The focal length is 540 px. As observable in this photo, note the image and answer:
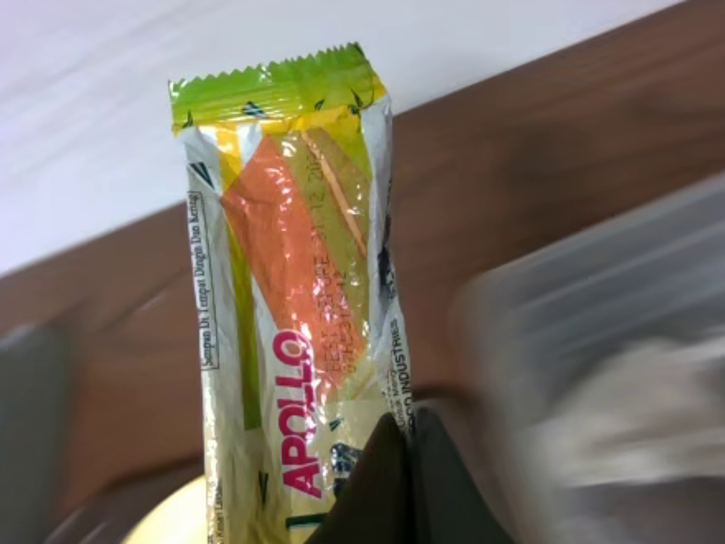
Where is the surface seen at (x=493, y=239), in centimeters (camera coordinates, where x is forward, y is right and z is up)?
(33.6, 8.4, 2.0)

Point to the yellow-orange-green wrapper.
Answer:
[294, 281]

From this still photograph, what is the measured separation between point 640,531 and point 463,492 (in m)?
0.223

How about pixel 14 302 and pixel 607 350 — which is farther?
pixel 14 302

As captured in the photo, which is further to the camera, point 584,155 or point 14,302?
point 14,302

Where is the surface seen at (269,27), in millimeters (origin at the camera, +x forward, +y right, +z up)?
(342, -59, 156)

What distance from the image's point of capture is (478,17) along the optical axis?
1.169 ft

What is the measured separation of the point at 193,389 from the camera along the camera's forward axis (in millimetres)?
371

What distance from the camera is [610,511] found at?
9.49 inches

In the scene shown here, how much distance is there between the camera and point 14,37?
1.067 feet

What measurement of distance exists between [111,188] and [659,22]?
0.434 meters

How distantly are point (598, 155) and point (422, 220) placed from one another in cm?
12.2

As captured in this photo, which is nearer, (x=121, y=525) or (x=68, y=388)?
(x=121, y=525)

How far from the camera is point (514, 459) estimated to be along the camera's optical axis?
10.64 inches

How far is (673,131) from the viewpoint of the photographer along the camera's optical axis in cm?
32.2

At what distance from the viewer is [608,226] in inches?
12.17

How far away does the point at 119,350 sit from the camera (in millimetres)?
413

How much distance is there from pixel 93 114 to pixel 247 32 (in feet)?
0.413
